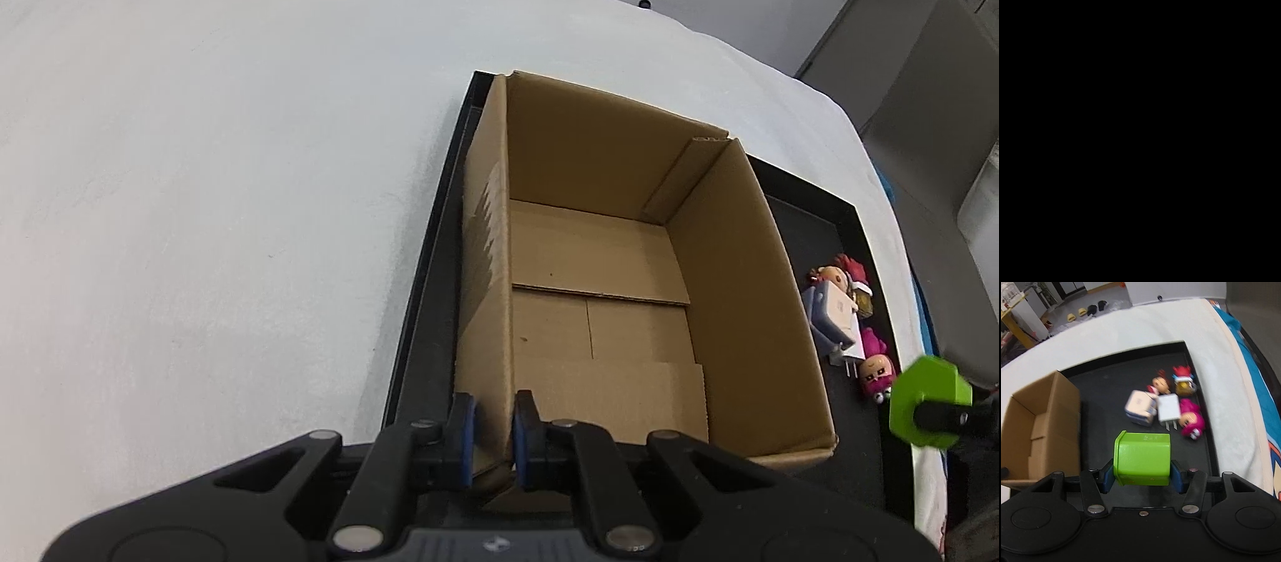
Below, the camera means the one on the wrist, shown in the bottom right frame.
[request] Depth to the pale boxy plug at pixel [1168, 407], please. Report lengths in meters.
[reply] 0.261 m or so.
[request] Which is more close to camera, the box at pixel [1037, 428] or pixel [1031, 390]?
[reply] Pixel [1031, 390], I think.
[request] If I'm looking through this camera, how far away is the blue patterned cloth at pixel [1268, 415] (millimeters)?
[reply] Somewhere near 223 mm.
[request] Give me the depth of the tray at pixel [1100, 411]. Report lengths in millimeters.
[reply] About 312 mm.
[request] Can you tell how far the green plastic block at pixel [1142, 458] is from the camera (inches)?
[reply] Roughly 4.7 in from the viewpoint.
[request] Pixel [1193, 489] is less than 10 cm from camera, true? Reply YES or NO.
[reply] YES
